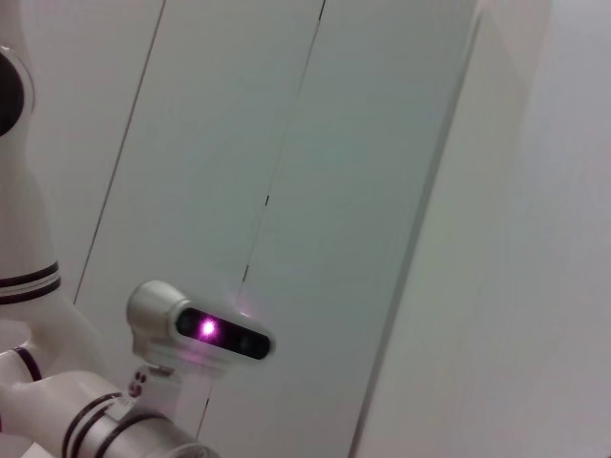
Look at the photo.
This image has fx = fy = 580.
[INFO] pixel x=287, y=418 depth value: 145 cm
[INFO] pixel x=392, y=368 depth (from camera): 138 cm
[INFO] distance from camera to pixel x=92, y=131: 143 cm
[INFO] camera depth of pixel x=415, y=397: 121 cm
[INFO] pixel x=358, y=205 distance from viewpoint: 146 cm
[INFO] pixel x=410, y=307 distance from viewpoint: 138 cm
[INFO] estimated depth of pixel x=452, y=94: 146 cm
